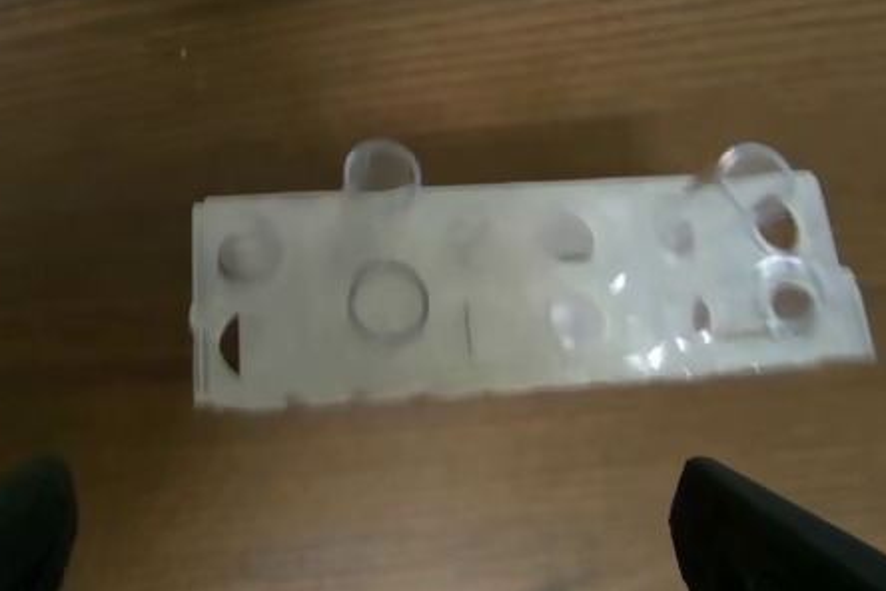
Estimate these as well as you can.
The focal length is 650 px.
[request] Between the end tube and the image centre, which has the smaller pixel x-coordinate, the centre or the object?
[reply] the centre
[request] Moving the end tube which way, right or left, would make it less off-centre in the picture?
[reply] left
